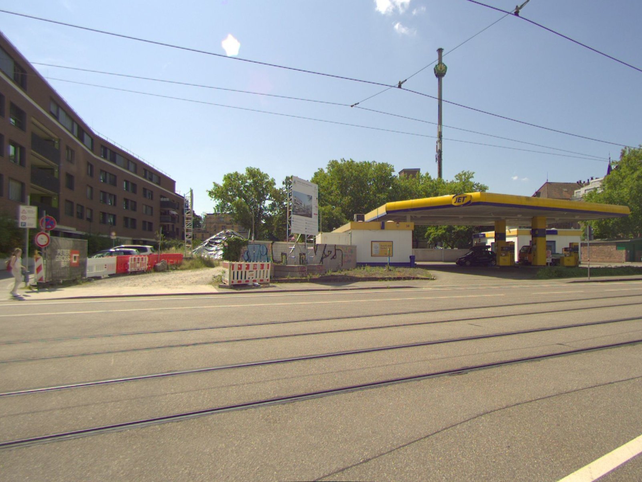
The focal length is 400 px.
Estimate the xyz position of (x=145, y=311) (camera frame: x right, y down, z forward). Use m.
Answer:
(-4.18, 1.62, 9.53)

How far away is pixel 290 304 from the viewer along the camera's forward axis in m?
11.0

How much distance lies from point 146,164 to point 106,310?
72.2m

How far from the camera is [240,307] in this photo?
10.4 metres

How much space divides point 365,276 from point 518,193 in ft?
50.7

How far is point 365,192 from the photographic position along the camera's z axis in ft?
236

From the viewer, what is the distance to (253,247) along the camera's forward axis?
20.7 meters

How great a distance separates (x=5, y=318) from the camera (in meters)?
8.58

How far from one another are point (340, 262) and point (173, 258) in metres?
12.6

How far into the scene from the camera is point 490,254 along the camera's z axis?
41.2 metres

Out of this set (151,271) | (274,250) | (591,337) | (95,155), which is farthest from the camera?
(95,155)

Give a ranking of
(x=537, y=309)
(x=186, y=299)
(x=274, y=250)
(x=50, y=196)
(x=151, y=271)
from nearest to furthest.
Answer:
(x=537, y=309)
(x=186, y=299)
(x=274, y=250)
(x=151, y=271)
(x=50, y=196)

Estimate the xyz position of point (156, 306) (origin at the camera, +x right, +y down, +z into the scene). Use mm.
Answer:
(-4298, 1653, 10457)

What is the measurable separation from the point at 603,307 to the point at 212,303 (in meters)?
10.6

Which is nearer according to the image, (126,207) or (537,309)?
(537,309)

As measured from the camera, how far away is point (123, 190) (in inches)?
2568

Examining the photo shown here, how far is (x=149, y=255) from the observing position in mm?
26696

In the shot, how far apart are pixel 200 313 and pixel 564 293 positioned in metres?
12.4

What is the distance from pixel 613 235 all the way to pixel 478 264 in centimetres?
4034

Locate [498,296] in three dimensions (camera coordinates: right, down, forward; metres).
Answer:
(5.89, 1.77, 12.98)

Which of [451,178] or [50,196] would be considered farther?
[451,178]

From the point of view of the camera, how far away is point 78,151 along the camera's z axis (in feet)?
162

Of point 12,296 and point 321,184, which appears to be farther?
point 321,184
